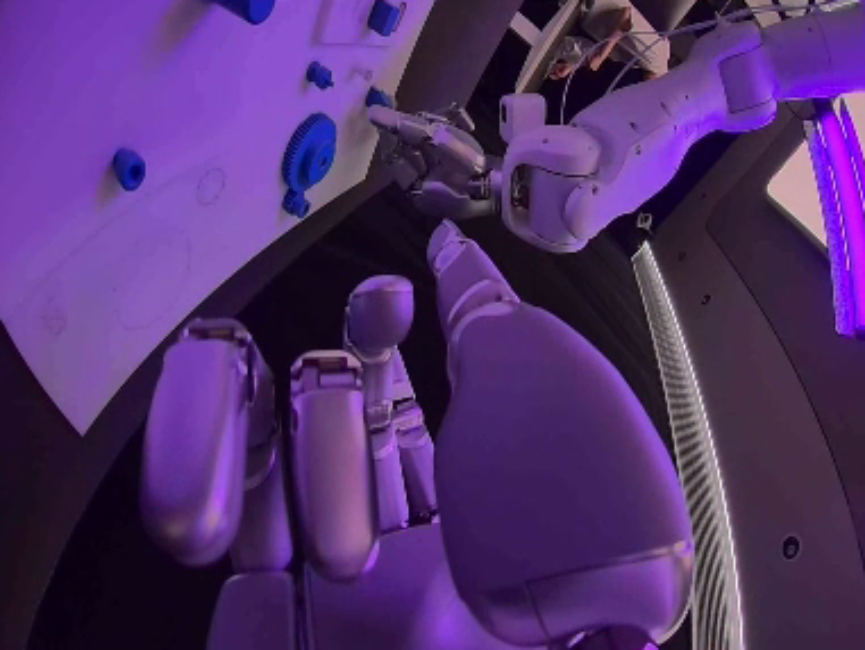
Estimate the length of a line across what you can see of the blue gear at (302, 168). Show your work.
Actual span: about 7.5 cm
Edge pixels: (284, 205), (328, 117)
Span in pixels = sqrt((328 - 284)^2 + (205 - 117)^2) = 98 px
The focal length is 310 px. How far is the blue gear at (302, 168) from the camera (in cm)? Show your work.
Depth = focal length * actual span / span in pixels = 310 * 7.5 / 98 = 23.7 cm
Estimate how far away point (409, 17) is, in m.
0.230
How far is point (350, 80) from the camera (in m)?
0.228
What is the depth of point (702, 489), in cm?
116.4
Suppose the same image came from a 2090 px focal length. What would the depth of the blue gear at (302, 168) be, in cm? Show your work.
Depth = focal length * actual span / span in pixels = 2090 * 7.5 / 98 = 159.9 cm
